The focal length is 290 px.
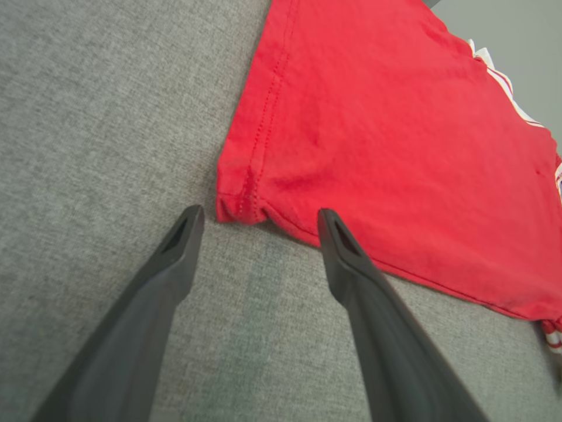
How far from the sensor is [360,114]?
0.151m

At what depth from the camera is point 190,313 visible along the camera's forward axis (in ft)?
0.295

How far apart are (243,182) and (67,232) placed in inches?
2.23

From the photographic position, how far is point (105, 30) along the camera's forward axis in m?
0.091

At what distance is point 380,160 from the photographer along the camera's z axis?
0.503 feet

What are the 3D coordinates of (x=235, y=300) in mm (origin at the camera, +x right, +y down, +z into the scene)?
(-16, 31, 99)

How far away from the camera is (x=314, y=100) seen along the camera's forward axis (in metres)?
0.135

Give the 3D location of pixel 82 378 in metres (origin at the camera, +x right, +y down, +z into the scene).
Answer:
(-0.038, 0.033, 0.051)

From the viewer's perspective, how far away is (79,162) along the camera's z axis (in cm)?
8.0

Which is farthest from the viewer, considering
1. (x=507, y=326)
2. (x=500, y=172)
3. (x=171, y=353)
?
(x=500, y=172)

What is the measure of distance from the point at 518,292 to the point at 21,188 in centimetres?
25.4

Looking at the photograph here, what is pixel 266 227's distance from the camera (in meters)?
0.112

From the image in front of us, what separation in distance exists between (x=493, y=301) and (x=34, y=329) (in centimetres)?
22.1

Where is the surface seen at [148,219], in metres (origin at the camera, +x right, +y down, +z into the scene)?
(-0.042, 0.003, 0.088)

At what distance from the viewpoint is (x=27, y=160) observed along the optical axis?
2.84 inches

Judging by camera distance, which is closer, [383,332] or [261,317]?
[383,332]

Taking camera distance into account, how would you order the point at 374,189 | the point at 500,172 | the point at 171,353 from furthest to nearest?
the point at 500,172, the point at 374,189, the point at 171,353

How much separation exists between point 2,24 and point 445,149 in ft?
0.754

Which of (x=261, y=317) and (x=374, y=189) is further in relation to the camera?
(x=374, y=189)

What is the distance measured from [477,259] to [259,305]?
0.138m

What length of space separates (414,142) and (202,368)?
165 millimetres

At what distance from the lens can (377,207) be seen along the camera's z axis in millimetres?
144

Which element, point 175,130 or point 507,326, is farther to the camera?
point 507,326
